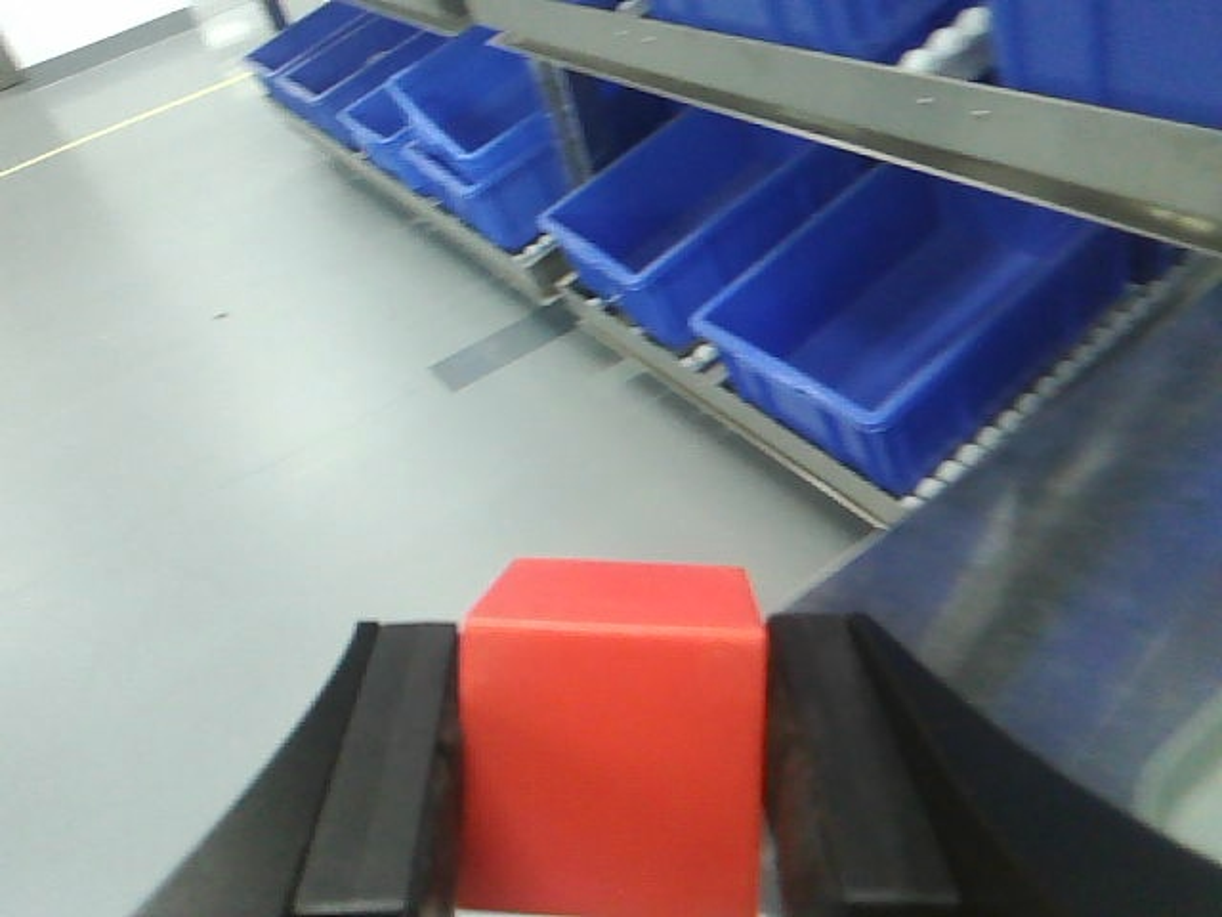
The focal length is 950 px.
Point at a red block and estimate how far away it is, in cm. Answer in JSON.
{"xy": [613, 677], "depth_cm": 10.2}
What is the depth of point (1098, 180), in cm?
65.9
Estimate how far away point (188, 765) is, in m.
1.328
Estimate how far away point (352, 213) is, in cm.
268.5
